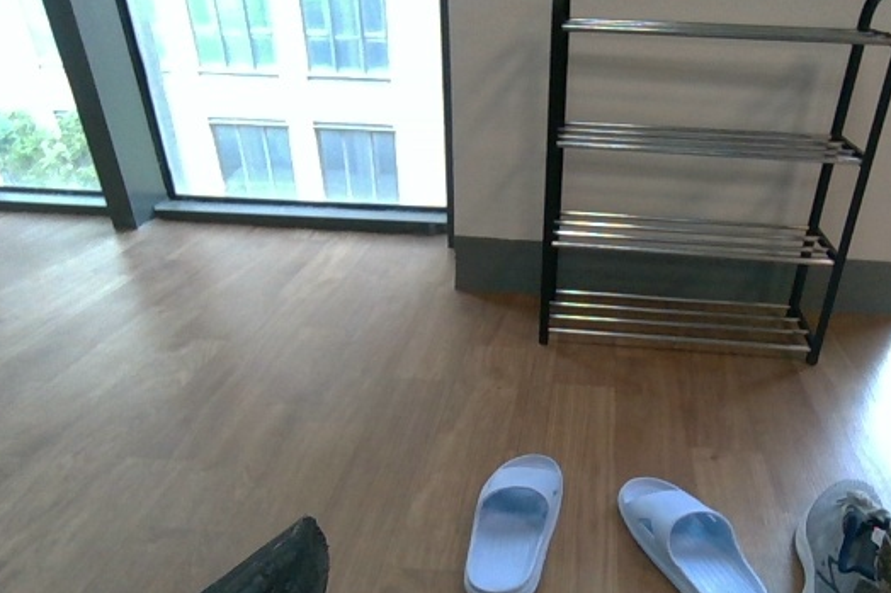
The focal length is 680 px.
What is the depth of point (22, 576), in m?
0.753
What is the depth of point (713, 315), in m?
1.263
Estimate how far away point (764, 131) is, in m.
1.131
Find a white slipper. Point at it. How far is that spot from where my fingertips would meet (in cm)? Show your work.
Where the fingertips would meet: pixel (592, 539), depth: about 10.2 cm
White slipper: pixel (689, 541), depth: about 77.3 cm
Forward = object depth - fingertip depth = 77.3 - 10.2 = 67.1 cm
Right of the fingertips: about 16.9 cm
Down from the fingertips: about 14.3 cm
Distance = sqrt(forward^2 + right^2 + down^2) = sqrt(67.1^2 + 16.9^2 + 14.3^2) = 70.7 cm
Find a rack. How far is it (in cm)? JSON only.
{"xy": [572, 313], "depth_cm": 130.3}
